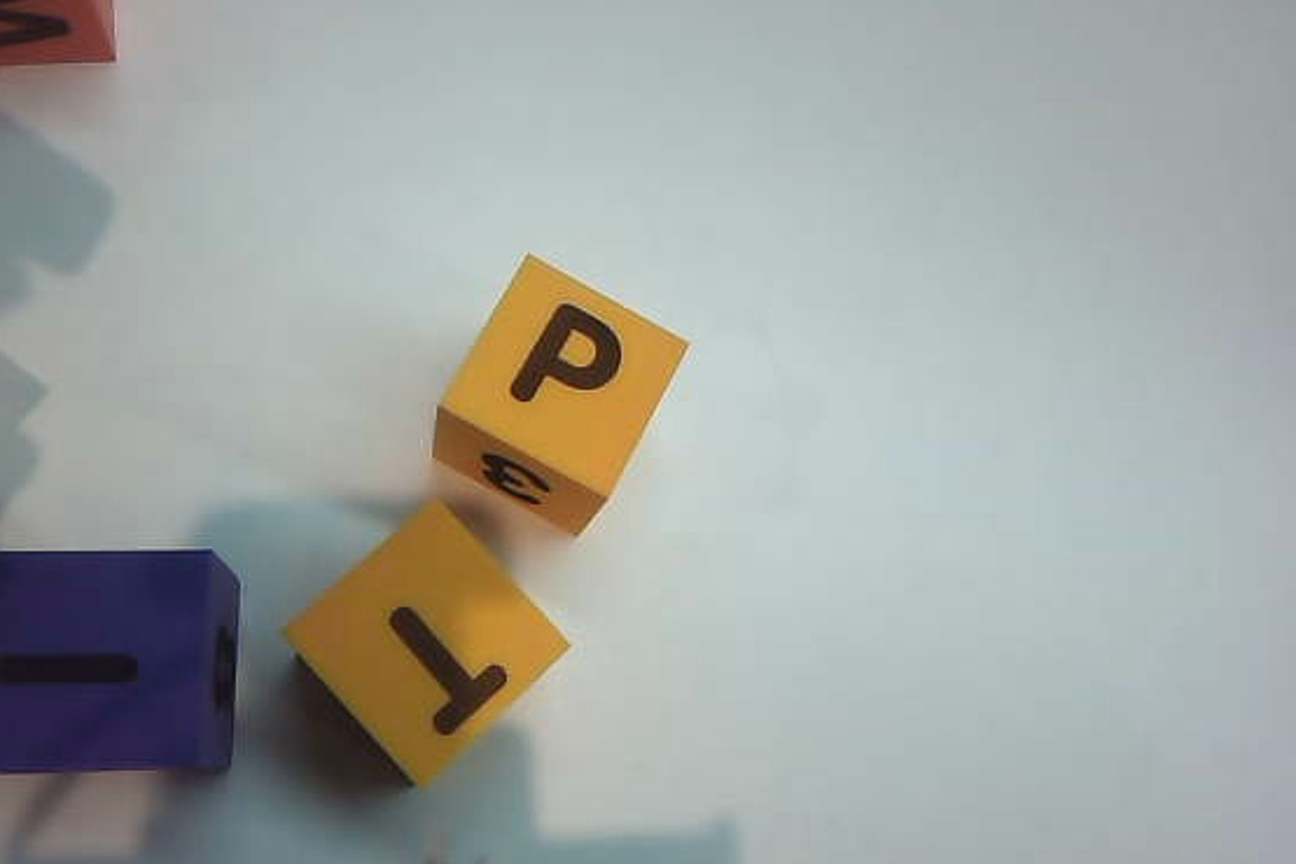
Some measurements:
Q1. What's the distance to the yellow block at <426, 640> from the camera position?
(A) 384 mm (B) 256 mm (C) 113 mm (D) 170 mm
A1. B

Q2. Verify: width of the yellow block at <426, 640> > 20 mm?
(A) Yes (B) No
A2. A

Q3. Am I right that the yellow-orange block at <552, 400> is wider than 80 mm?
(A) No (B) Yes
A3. A

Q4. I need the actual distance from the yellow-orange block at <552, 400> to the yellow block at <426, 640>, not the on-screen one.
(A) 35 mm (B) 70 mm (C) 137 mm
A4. B

